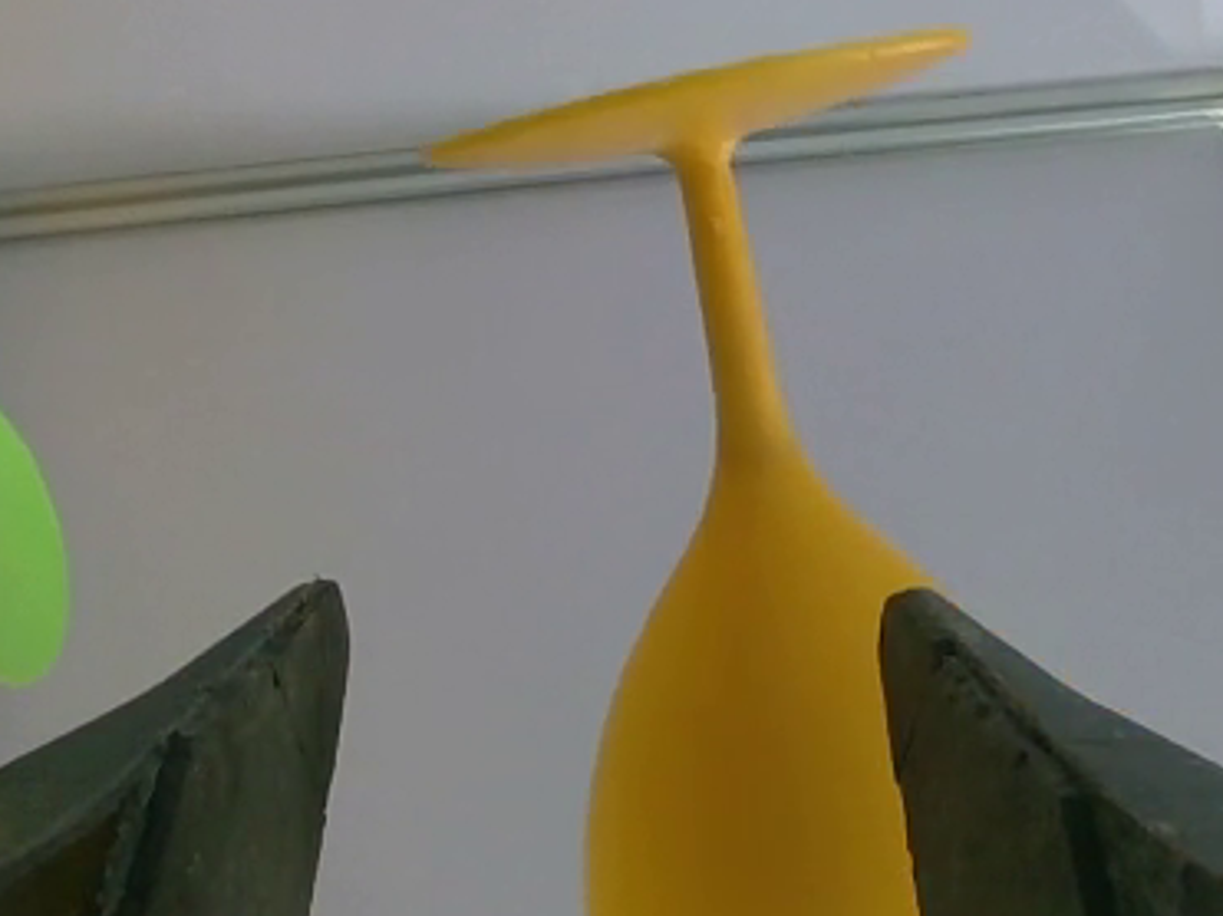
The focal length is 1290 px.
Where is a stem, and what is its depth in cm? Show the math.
Pixel: (756, 429)
Endpoints: (703, 143), (758, 458)
Span in pixels = √((758 - 703)² + (458 - 143)²) = 320 px
Actual span ≈ 4.6 cm
Distance from the camera = focal length · actual span / span in pixels = 1290 · 4.6 / 320 = 18.5 cm
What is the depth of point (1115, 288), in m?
0.905
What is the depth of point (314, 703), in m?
0.134
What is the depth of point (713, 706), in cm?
16.7
